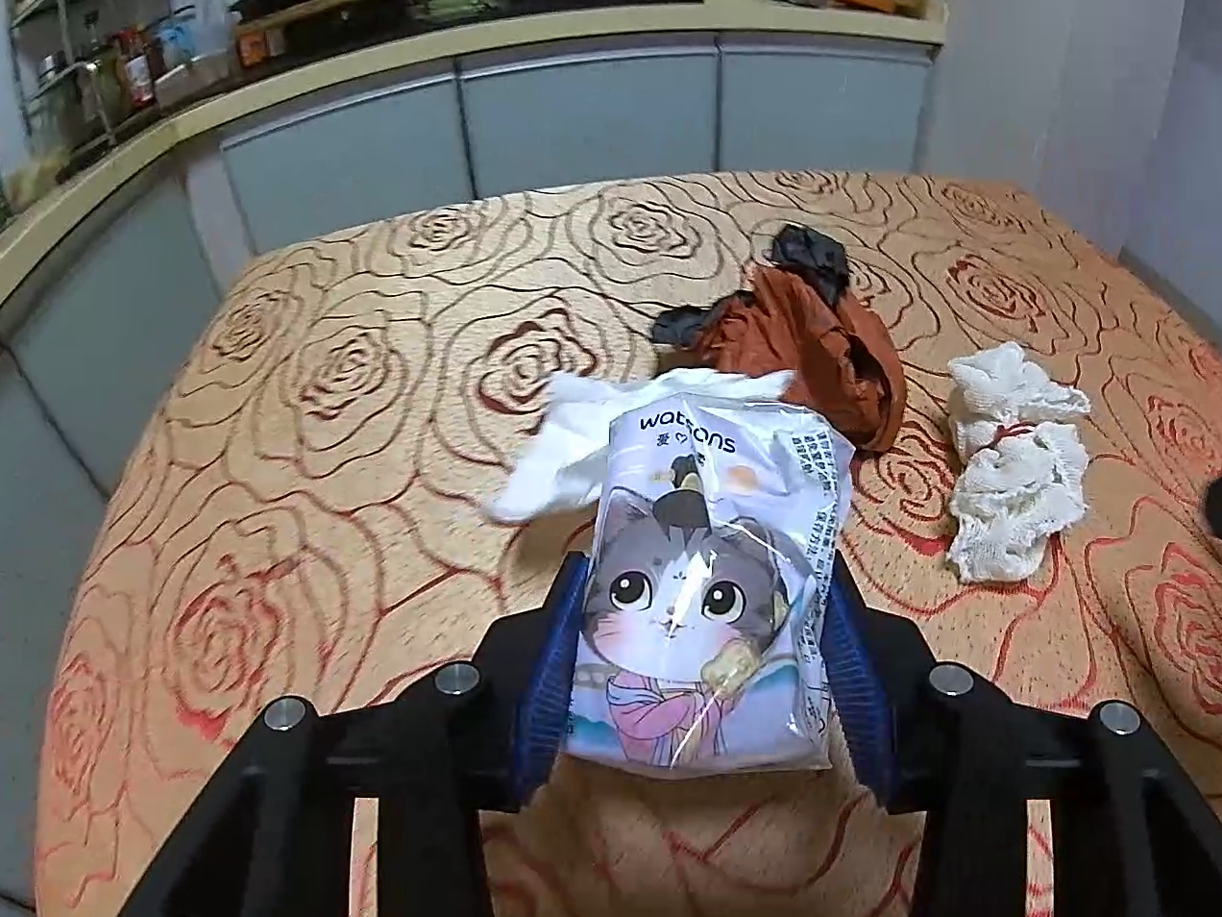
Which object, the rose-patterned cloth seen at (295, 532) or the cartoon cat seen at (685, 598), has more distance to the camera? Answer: rose-patterned cloth
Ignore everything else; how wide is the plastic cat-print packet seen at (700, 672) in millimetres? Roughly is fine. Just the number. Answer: 42
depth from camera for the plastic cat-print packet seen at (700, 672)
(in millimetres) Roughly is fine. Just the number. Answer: 90
